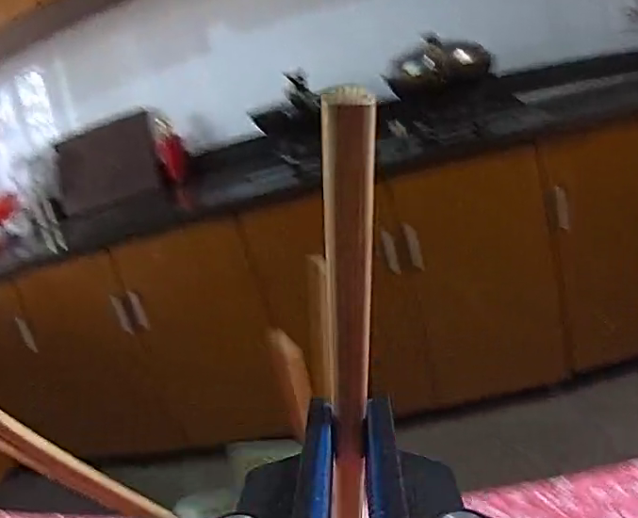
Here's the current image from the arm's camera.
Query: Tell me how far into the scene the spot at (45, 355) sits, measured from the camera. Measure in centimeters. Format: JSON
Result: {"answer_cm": 167.0}
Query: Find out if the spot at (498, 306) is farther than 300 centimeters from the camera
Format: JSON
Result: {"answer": false}
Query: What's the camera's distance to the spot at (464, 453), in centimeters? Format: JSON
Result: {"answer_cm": 142.3}
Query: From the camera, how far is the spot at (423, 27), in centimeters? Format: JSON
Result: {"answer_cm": 177.8}
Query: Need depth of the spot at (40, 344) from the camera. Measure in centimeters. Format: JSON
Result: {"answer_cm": 165.8}
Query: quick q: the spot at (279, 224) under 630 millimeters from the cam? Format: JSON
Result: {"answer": false}
